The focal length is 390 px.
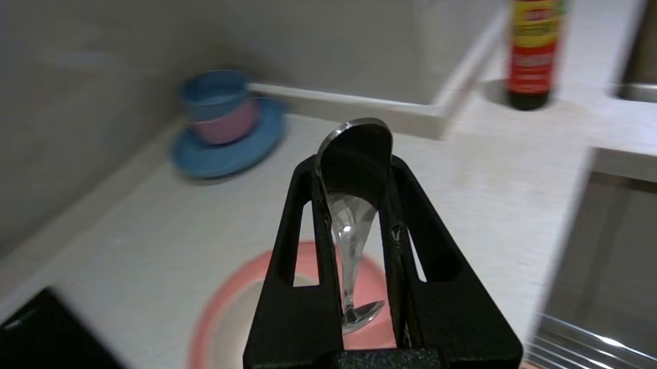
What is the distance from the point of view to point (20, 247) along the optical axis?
21.89 inches

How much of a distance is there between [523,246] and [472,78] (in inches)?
11.57

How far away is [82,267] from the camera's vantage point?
0.525 m

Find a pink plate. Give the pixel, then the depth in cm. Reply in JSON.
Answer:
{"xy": [228, 311], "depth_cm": 39.9}

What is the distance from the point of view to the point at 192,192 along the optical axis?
0.589m

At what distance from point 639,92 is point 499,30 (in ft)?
0.726

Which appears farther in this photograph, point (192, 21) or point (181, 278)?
point (192, 21)

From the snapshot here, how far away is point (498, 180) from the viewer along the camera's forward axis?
457mm

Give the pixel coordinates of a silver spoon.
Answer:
(354, 203)

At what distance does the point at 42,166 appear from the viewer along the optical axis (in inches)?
21.94

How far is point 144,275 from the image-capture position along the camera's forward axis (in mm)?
489

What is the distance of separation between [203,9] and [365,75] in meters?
0.315

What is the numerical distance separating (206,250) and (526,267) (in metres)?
0.366

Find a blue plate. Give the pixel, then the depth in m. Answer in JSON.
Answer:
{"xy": [228, 149], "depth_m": 0.640}

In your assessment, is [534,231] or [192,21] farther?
[192,21]

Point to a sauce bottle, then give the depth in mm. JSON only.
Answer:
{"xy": [532, 35], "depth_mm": 456}

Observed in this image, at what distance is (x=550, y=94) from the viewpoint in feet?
1.727

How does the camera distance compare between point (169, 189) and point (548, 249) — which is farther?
point (169, 189)

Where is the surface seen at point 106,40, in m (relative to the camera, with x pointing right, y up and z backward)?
(-0.336, 0.219, -0.581)

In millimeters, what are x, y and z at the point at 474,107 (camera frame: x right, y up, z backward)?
(212, 112, -567)

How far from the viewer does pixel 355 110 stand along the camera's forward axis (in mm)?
586
